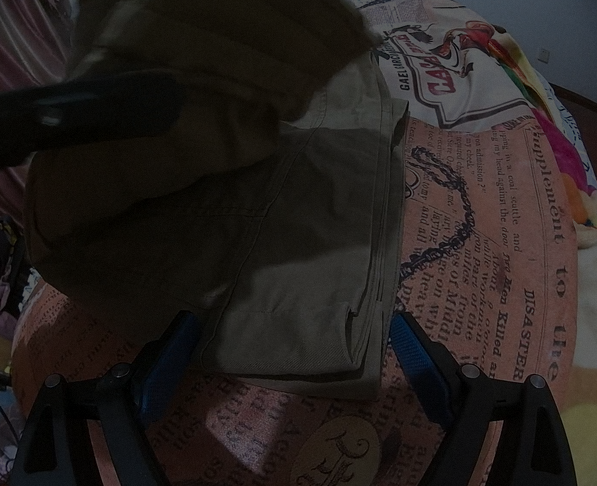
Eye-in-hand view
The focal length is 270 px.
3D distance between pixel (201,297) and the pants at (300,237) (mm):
56
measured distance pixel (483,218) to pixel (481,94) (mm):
182
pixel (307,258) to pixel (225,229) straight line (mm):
48
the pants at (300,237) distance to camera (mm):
134
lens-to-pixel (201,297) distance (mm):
116
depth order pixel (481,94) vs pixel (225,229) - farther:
pixel (481,94)
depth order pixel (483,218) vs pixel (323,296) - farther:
pixel (483,218)
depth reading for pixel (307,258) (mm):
126
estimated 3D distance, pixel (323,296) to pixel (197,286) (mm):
59
